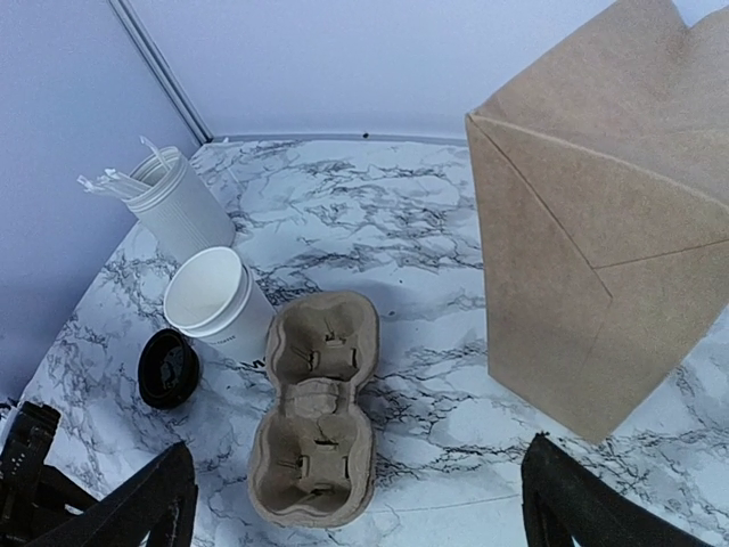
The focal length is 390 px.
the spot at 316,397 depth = 309 mm
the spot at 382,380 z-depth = 366 mm
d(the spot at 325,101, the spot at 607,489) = 671 mm
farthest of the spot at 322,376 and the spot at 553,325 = the spot at 322,376
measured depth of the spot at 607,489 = 63 mm
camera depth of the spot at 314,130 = 705 mm
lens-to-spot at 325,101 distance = 634 mm
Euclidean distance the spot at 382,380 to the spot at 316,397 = 81 mm
